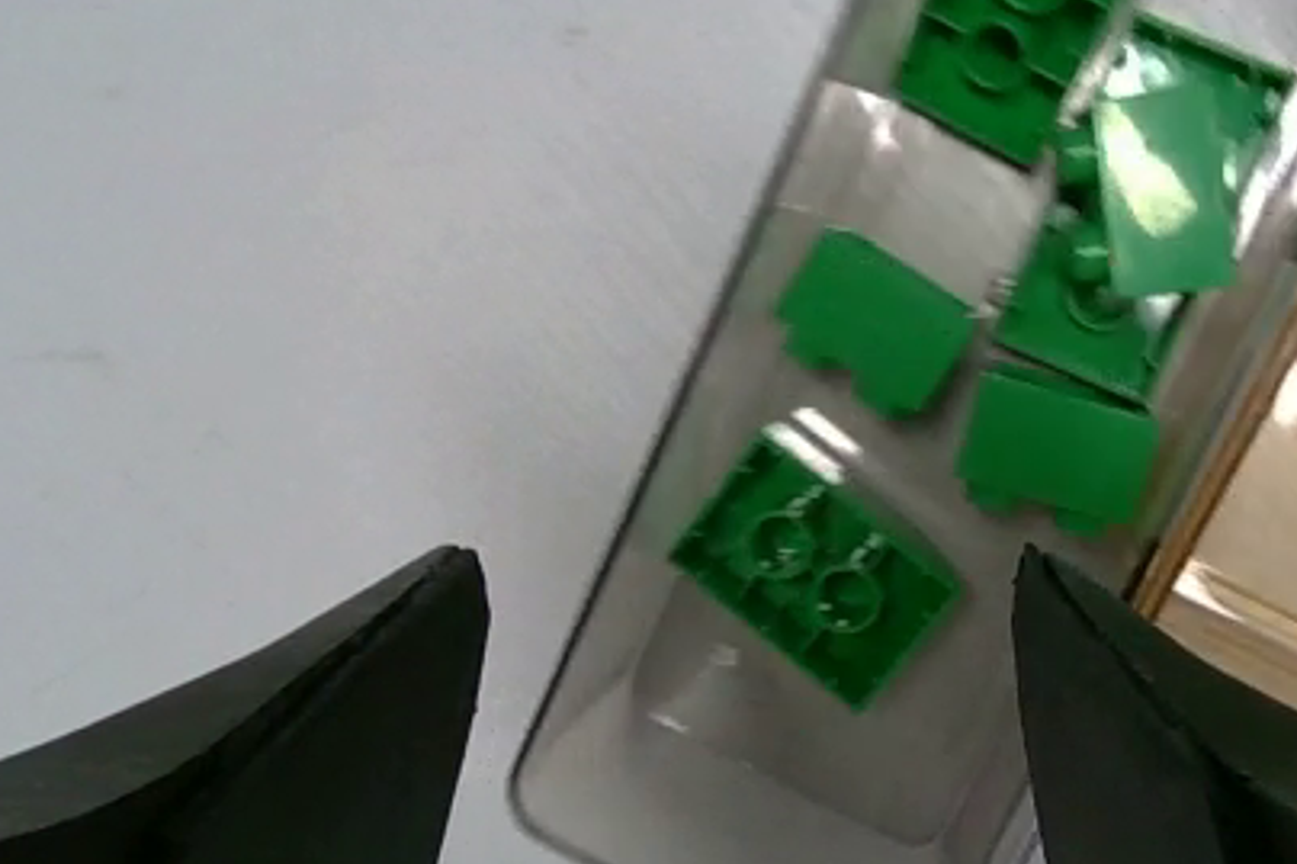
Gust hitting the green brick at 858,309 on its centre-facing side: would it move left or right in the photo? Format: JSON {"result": "right"}
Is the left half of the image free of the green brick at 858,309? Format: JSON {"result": "yes"}
